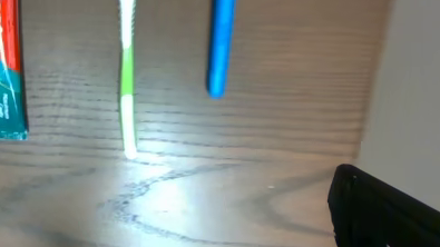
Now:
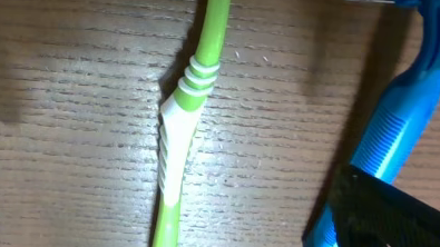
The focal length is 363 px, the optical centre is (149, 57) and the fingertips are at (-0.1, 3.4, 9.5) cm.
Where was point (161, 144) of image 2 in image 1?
[118, 8]
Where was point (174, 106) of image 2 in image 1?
out of view
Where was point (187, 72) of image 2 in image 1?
out of view
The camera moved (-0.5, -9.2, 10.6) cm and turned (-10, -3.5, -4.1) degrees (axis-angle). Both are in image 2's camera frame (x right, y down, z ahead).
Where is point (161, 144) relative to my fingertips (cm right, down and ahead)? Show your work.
Same point in image 1: (118, 8)
Lens distortion: small
Without the rotation = (118, 8) rotated by (10, 3.5, 4.1) degrees = (146, -60)
Parallax in y = -60 - 144 = -204 px
Pixels from centre = -60 - 57 = -117 px
Depth = (focal length · move down - pixels from centre · move ahead) / parallax = (363 · (-9.2) - (-117) · 10.6) / (-204) = (-3339.6 - (-1240.2)) / (-204) = -2099.4 / (-204) = 10.3 cm
Right of the camera = (x - centre x) · depth / focal length = (161 - 149) · 10.3 / 363 = 0.3 cm
Down from the camera = (y - centre y) · depth / focal length = (144 - 57) · 10.3 / 363 = 2.5 cm
Offset = (right, down, depth) - fingertips = (0.3, 2.5, 10.3) - (-0.1, 3.4, 9.5) = (0.4, -0.9, 0.8) cm
Between the fingers? maybe
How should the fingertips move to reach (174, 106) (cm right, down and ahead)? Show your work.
Same point in image 1: out of view, so can't triangulate
Estimated depth ≈ 10.0 cm
Right of the camera = (x - centre x) · depth / focal length = (174 - 149) · 10.0 / 363 = 0.7 cm
Down from the camera = (y - centre y) · depth / focal length = (106 - 57) · 10.0 / 363 = 1.3 cm
Offset = (right, down, depth) - fingertips = (0.7, 1.3, 10.0) - (-0.1, 3.4, 9.5) = (0.8, -2.1, 0.5) cm
Between the fingers? maybe
